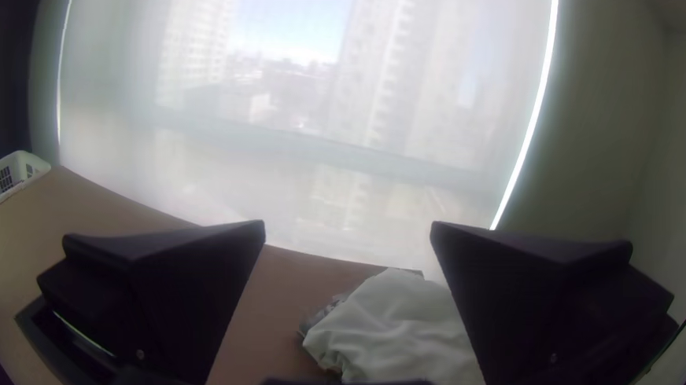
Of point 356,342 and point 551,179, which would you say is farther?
point 551,179

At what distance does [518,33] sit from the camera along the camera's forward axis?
0.55 m

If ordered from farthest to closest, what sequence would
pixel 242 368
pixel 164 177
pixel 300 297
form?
pixel 164 177 → pixel 300 297 → pixel 242 368

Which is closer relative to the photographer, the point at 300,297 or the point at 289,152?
the point at 300,297

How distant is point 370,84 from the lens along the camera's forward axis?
644 millimetres

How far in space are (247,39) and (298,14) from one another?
154 millimetres

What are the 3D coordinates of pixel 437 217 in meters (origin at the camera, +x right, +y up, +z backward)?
(0.289, -0.081, -0.795)

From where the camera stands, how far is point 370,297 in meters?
0.42

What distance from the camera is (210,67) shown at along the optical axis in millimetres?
638

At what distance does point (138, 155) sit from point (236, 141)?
43.2 centimetres

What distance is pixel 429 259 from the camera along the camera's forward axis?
862mm

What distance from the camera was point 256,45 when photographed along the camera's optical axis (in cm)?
61.1

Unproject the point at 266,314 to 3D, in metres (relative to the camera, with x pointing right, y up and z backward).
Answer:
(-0.133, -0.217, -0.426)

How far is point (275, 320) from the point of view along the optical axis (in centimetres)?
42.1

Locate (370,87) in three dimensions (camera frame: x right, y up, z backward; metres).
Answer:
(0.071, 0.265, -0.648)

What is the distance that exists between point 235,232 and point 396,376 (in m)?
0.30

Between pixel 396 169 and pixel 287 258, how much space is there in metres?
0.38

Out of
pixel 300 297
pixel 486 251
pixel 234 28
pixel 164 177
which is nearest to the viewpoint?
pixel 486 251

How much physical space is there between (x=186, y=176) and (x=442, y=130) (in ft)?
2.62

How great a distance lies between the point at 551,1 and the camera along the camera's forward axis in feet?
1.59

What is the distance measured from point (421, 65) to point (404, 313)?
571mm

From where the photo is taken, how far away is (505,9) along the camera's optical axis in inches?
20.62
